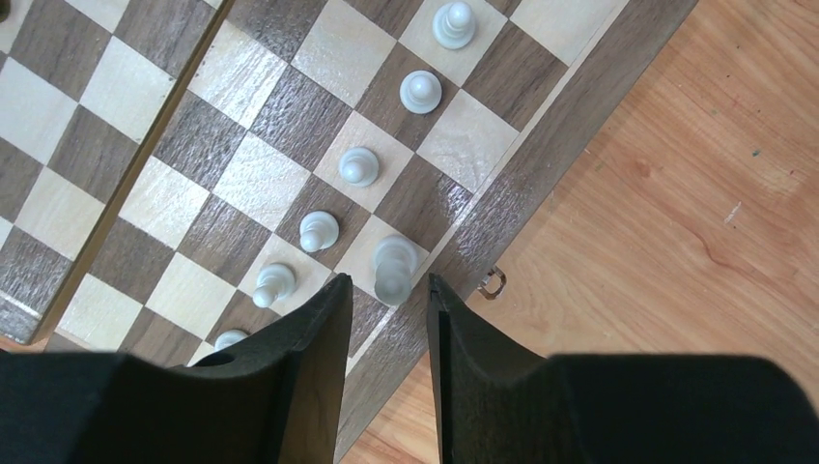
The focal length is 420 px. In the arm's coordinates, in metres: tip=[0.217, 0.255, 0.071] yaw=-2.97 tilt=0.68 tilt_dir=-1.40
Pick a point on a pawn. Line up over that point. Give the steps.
Pawn: at (419, 92)
Where the gripper would land: (391, 265)
Offset right in the picture ≈ 0.011 m
Offset up in the picture ≈ 0.068 m
Picture right, in the arm's axes = (cos(yaw), sin(yaw)) = (cos(-2.97), sin(-2.97)) = (-0.985, -0.171)
Picture up, in the arm's axes = (-sin(yaw), cos(yaw)) = (0.171, -0.985)
Move = offset right * picture right + offset up * picture up = 0.011 * (-0.985, -0.171) + 0.068 * (0.171, -0.985) = (0.001, -0.069) m
Target = tip + move = (0.217, 0.255) + (0.001, -0.069) = (0.218, 0.186) m
Distance to move = sqrt(0.001^2 + (-0.069)^2) = 0.069 m
Already lined up (within 0.02 m)? 0.069 >= 0.02, so no
